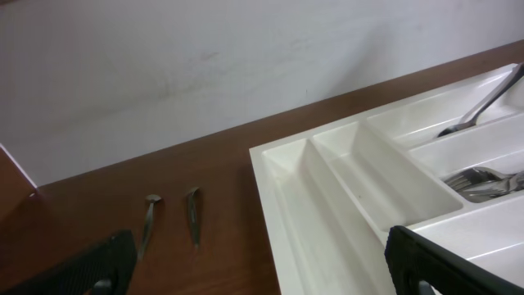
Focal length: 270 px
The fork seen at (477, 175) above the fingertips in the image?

yes

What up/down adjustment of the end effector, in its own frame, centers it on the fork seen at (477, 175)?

down: 8.6 centimeters

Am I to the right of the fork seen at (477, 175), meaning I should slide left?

no

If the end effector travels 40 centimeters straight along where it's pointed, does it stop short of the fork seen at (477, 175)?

no

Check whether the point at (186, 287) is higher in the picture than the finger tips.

no

